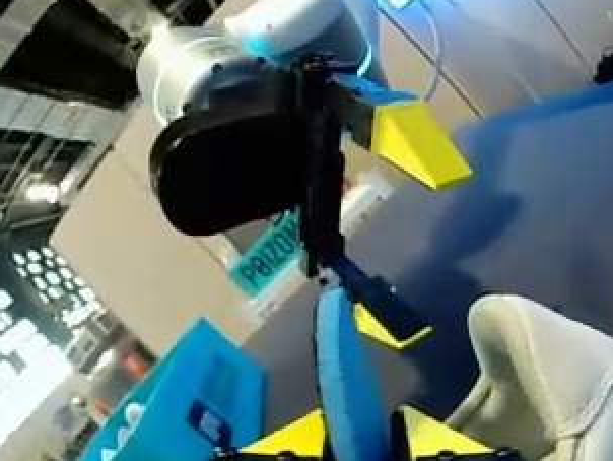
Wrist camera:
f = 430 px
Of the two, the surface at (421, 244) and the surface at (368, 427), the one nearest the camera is the surface at (368, 427).
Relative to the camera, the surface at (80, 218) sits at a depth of 96 in.
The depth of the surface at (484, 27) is 79 in.
